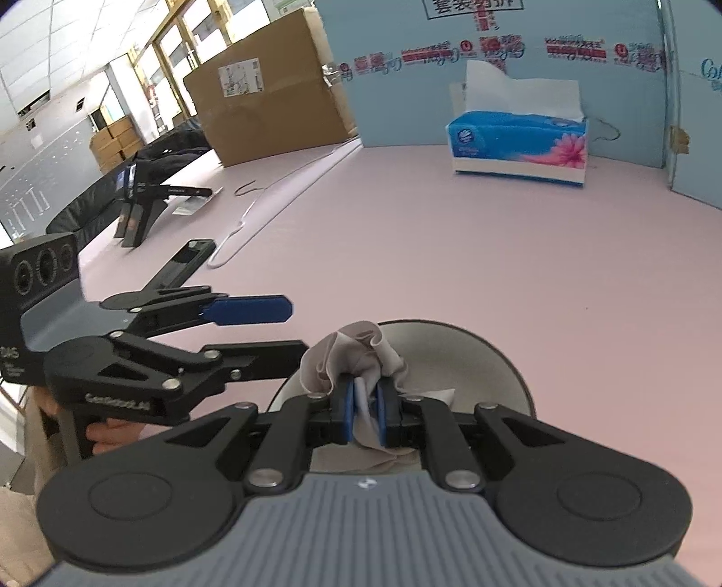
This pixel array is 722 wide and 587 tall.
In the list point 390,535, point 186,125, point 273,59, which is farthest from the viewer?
point 186,125

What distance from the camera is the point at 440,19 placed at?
1.024ft

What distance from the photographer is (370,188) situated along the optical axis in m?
0.405

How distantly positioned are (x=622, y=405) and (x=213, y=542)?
0.629 ft

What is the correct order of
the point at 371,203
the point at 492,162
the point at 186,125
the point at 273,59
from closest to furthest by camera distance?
the point at 492,162
the point at 371,203
the point at 273,59
the point at 186,125

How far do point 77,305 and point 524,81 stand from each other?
0.498 metres

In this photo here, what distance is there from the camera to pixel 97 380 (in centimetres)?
10.3

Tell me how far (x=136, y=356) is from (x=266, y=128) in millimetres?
658

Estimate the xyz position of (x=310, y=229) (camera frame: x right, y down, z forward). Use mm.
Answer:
(-60, -79, 370)

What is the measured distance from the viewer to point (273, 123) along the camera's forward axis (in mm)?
629

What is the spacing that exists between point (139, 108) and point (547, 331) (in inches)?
223.18

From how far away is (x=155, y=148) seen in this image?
6.104 ft

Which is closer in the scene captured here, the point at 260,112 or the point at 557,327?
the point at 557,327

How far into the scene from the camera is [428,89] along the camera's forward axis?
0.401 m

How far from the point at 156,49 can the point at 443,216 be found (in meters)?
4.902

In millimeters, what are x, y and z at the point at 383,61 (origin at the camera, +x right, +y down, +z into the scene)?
(29, -347, 399)

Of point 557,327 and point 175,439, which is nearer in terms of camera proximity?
point 175,439

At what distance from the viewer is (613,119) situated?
0.276m

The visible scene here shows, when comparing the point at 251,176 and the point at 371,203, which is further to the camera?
the point at 251,176

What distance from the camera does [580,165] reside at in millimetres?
266

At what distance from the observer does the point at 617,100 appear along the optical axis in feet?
0.839

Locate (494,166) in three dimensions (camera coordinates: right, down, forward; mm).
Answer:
(144, -146, 328)

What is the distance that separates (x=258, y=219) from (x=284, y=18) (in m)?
0.395
